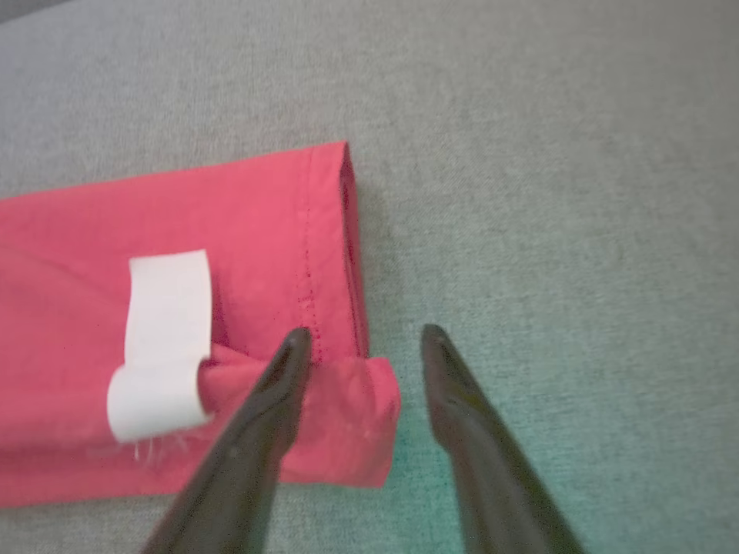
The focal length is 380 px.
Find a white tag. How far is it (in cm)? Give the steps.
Pixel: (167, 308)
Endpoints: (155, 436), (165, 255)
Apparent size = sqrt((165 - 155)^2 + (436 - 255)^2) = 181 px
Real size: about 5.8 cm
Depth = focal length * real size / apparent size = 380 * 5.8 / 181 = 12.2 cm
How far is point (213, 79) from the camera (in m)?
0.180
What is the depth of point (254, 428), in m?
0.076
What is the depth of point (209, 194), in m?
0.140
